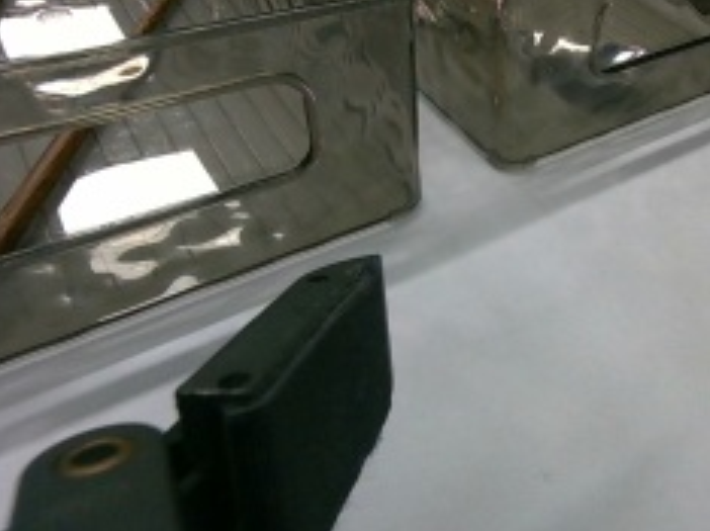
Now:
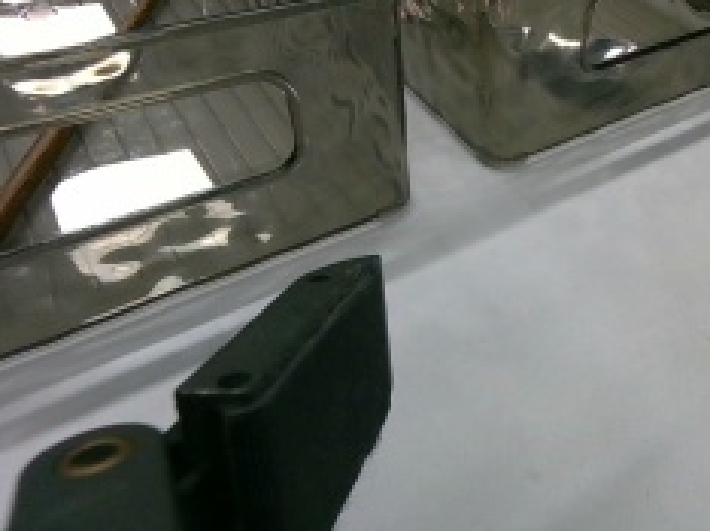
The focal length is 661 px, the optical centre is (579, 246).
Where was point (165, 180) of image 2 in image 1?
[179, 180]
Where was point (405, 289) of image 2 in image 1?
[417, 290]
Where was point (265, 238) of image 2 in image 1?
[278, 238]
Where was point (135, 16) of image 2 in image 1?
[148, 19]
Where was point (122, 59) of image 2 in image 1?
[142, 61]
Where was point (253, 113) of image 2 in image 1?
[265, 115]
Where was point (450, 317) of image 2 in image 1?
[461, 318]
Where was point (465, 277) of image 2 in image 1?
[476, 279]
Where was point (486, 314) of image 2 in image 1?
[497, 315]
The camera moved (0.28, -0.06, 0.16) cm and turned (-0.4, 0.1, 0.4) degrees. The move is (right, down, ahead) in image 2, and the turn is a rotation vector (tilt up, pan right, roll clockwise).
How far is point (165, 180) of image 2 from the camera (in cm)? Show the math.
Same point in image 1: (179, 180)
Lens distortion: small
Without the rotation = (179, 180) rotated by (0.4, -0.1, -0.4) degrees = (177, 178)
Parallax in x = 177 - 165 = 12 px
Pixels from centre = 177 - 579 = -402 px
Depth = (focal length * move right - pixels from centre * move ahead) / parallax = (661 * 0.28 - (-402) * 0.16) / 12 = (185.08 - (-64.32)) / 12 = 249.4 / 12 = 20.8 cm
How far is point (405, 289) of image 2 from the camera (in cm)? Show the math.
Same point in image 1: (417, 290)
Lens distortion: small
Without the rotation = (417, 290) rotated by (0.4, -0.1, -0.4) degrees = (416, 287)
Parallax in x = 416 - 405 = 11 px
Pixels from centre = 416 - 579 = -163 px
Depth = (focal length * move right - pixels from centre * move ahead) / parallax = (661 * 0.28 - (-163) * 0.16) / 11 = (185.08 - (-26.08)) / 11 = 211.16 / 11 = 19.2 cm
